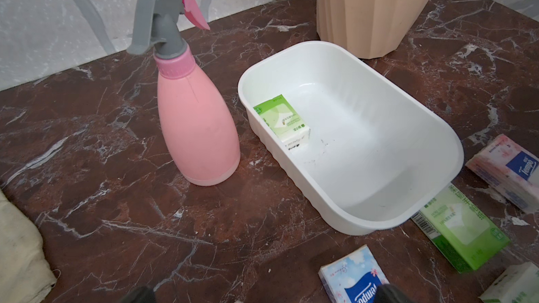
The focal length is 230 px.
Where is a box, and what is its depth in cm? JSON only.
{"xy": [503, 164], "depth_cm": 26.3}
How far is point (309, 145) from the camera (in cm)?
31.4
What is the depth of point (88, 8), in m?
0.413
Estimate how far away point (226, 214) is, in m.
0.274
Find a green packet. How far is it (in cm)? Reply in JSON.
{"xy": [453, 222], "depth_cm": 23.0}
